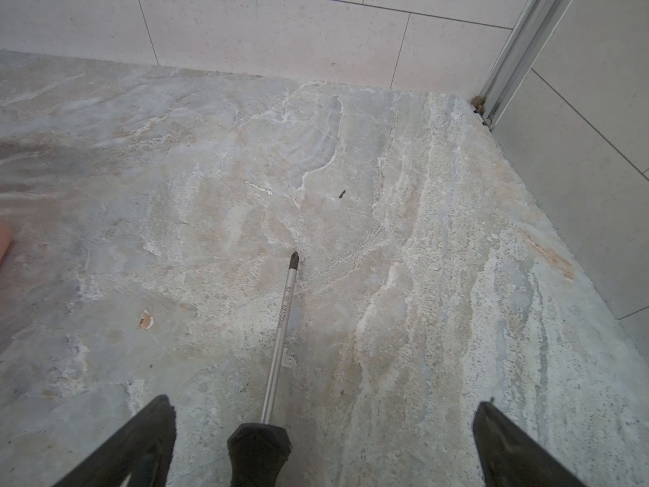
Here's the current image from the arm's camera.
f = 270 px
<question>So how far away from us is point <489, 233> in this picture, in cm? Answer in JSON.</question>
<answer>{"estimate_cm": 23.4}</answer>
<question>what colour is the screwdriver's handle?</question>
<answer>black</answer>
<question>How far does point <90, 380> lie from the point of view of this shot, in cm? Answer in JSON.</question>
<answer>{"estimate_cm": 14.4}</answer>
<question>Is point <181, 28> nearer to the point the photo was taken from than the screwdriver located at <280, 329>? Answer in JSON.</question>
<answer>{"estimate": false}</answer>
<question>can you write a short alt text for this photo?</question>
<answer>a screwdriver lies on a stone-look surface between the two dark fingers of a gripper, with tiled walls behind.</answer>
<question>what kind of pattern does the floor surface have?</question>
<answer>it has wavy, marble-like veins and streaks running across it.</answer>
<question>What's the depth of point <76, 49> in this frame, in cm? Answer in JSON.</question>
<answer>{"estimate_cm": 32.4}</answer>
